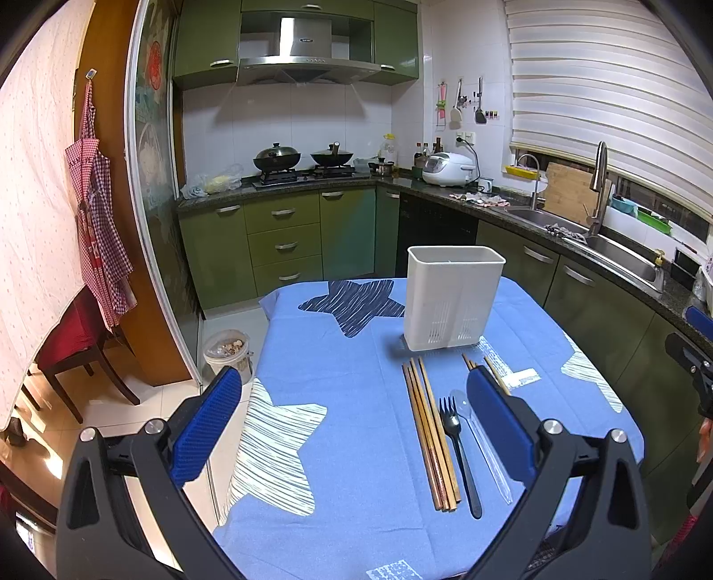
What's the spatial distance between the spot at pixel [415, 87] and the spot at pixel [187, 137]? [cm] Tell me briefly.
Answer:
Going straight from the spot at pixel [415, 87] to the spot at pixel [187, 137] covers 179 cm.
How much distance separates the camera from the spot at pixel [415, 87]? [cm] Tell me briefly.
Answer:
Measured from the camera, the spot at pixel [415, 87] is 169 cm away.
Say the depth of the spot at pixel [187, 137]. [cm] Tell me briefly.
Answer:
The spot at pixel [187, 137] has a depth from the camera of 150 cm.
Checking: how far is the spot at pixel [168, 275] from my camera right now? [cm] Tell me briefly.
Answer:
Measured from the camera, the spot at pixel [168, 275] is 108 cm away.
